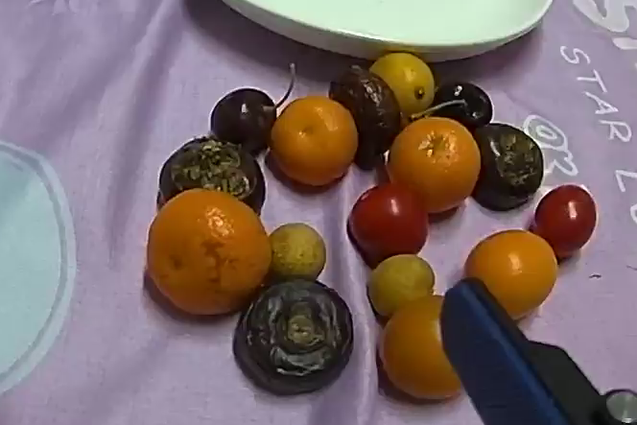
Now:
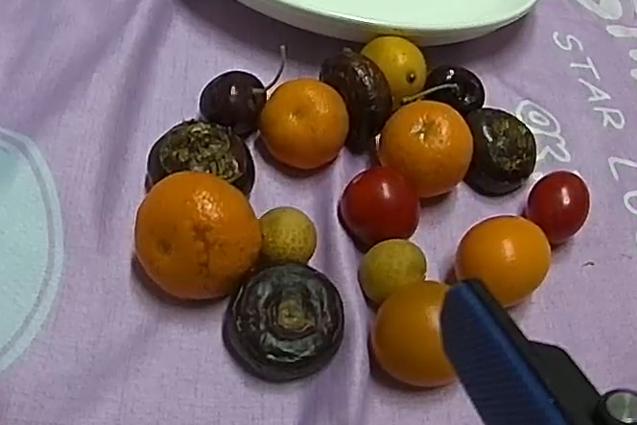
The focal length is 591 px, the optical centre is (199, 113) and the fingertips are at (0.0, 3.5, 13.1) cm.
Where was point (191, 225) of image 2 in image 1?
[202, 241]
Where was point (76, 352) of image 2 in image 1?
[88, 366]
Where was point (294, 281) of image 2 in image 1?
[303, 296]
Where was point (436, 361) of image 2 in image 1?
[444, 372]
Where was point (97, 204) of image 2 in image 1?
[109, 221]
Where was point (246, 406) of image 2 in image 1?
[255, 419]
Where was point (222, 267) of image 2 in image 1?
[232, 283]
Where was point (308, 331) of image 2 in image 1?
[317, 345]
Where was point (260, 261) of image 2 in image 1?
[270, 277]
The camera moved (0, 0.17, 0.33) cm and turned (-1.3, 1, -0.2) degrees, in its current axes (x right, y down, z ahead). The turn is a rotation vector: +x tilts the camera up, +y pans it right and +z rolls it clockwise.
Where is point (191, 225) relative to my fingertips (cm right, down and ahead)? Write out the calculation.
In image 1: (202, 241)
Lens distortion: small
Corrected for the turn = (202, 241) rotated by (1.3, -1, 0.2) degrees = (191, 227)
Disparity in y = 227 - 225 = 2 px, too small to triangulate
Depth by eye ≈ 19.0 cm
Right of the camera = (x - centre x) · depth / focal length = (191 - 199) · 19.0 / 591 = -0.3 cm
Down from the camera = (y - centre y) · depth / focal length = (225 - 113) · 19.0 / 591 = 3.6 cm
From the fingertips = (right, down, depth) - fingertips = (-0.3, 3.6, 19.0) - (0.0, 3.5, 13.1) = (-0.3, 0.1, 5.9) cm
If I closed now, would that point be between the fingertips? no
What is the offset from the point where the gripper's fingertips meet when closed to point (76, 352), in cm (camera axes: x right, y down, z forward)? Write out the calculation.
In image 1: (88, 366)
Lens distortion: too large to triangulate
Depth by eye ≈ 19.2 cm
Right of the camera ≈ -4.3 cm
Down from the camera ≈ 8.4 cm
From the fingertips = (right, down, depth) - fingertips = (-4.3, 8.4, 19.2) - (0.0, 3.5, 13.1) = (-4.3, 4.9, 6.1) cm
If I closed now, would that point be between the fingertips? no
